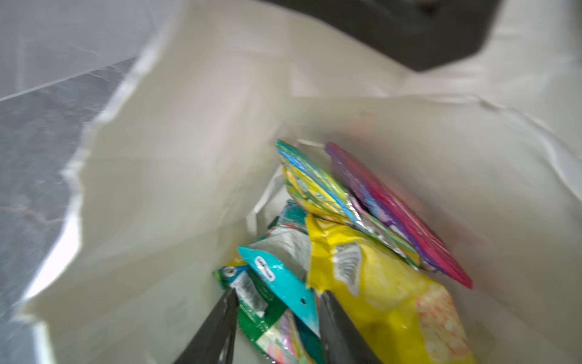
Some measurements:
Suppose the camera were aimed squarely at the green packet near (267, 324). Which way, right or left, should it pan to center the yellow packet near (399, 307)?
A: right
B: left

A: right

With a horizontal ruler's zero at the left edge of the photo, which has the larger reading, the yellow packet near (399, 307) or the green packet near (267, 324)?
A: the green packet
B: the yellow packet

B: the yellow packet

